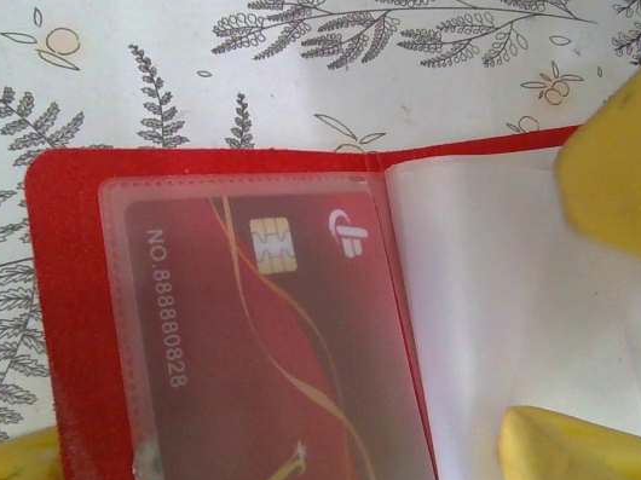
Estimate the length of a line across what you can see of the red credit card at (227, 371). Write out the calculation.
Physical size ≈ 5.5 cm
Opposite edges: (125, 385), (405, 348)
Apparent size = sqrt((405 - 125)^2 + (385 - 348)^2) = 282 px
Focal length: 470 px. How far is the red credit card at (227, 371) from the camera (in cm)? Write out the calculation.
Distance = focal length * physical size / apparent size = 470 * 5.5 / 282 = 9.2 cm
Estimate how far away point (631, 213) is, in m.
0.100
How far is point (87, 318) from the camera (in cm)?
7.5
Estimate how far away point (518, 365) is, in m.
0.104
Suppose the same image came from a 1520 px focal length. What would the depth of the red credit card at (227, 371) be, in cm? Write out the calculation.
Distance = focal length * physical size / apparent size = 1520 * 5.5 / 282 = 29.6 cm
